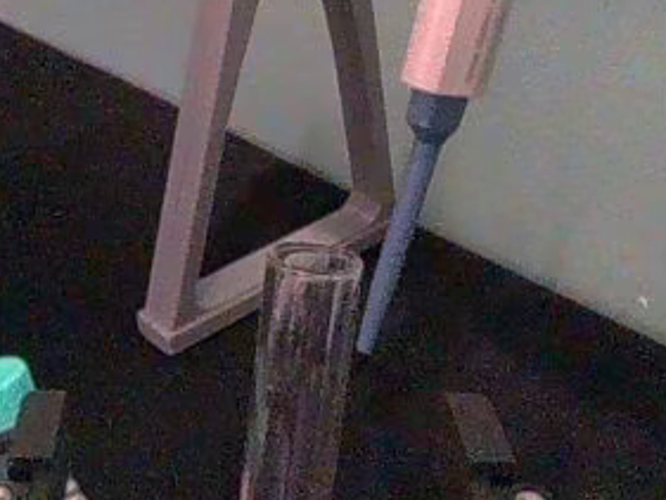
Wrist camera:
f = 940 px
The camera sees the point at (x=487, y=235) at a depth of 51.5 centimeters.
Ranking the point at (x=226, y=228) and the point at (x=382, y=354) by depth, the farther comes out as the point at (x=226, y=228).
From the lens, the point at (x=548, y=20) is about 44.1 centimeters away.
